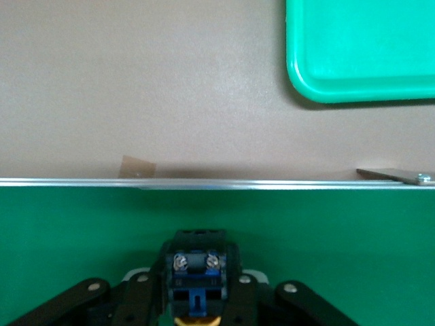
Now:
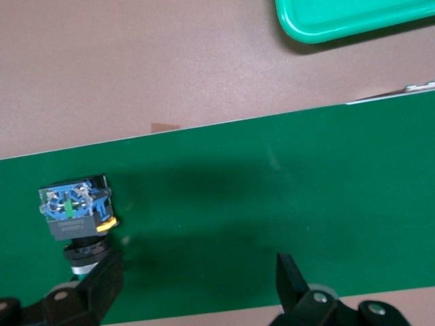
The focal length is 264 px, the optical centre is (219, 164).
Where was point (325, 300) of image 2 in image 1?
on the gripper
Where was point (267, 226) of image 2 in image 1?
hidden
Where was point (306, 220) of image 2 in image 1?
hidden
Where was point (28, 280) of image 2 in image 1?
out of view
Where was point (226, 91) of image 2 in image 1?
[215, 134]
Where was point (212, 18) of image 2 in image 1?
[212, 51]
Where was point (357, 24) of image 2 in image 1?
[372, 91]
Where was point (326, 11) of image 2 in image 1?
[340, 67]
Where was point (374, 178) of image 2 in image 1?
[369, 277]
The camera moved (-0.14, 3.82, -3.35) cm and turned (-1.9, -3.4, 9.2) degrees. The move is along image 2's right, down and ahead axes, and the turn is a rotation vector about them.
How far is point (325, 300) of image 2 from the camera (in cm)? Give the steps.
In image 1: it moves with the camera, so can't triangulate
Estimated depth ≈ 10.1 cm
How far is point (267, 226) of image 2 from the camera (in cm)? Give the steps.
In image 1: hidden, so can't triangulate
Estimated depth ≈ 19.8 cm
